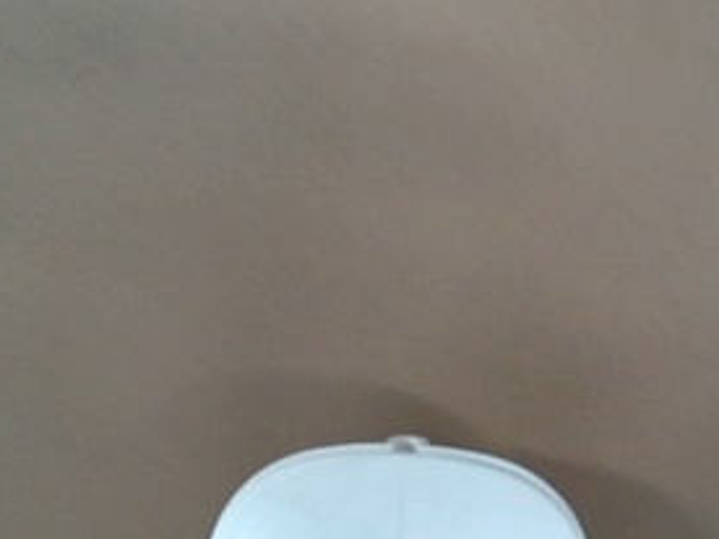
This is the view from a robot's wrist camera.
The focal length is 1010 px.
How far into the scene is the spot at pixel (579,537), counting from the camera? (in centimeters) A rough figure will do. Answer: About 13 centimeters.
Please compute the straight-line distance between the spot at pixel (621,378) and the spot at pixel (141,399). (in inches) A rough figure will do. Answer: About 3 inches.
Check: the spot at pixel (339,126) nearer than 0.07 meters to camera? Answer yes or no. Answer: No.
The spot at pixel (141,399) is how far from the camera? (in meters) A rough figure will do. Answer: About 0.17 meters.
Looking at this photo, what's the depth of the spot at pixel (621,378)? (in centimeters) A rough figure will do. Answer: About 16 centimeters.
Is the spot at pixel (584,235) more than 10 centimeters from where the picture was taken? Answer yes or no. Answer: Yes.
